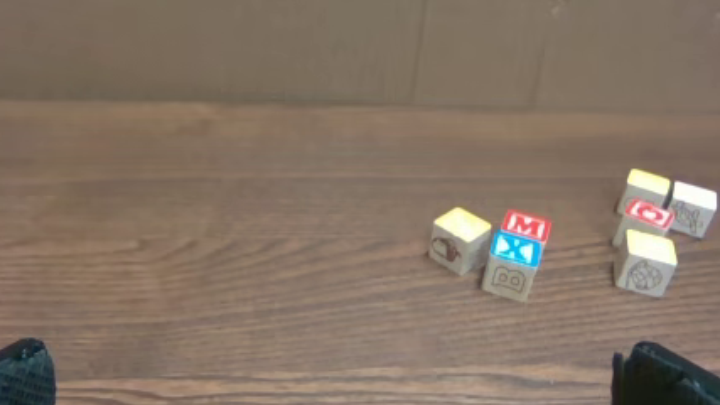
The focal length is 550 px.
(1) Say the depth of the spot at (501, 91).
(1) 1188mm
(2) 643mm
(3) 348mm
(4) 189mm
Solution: (2) 643mm
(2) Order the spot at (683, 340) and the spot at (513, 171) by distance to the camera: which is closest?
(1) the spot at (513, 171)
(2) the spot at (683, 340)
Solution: (2) the spot at (683, 340)
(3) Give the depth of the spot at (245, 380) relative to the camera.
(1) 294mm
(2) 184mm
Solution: (1) 294mm
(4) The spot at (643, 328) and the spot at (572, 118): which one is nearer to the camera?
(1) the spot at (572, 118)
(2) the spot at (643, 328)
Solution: (2) the spot at (643, 328)
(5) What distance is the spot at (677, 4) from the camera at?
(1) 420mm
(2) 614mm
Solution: (2) 614mm
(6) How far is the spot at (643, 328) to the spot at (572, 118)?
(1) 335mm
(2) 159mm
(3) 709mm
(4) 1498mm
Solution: (1) 335mm
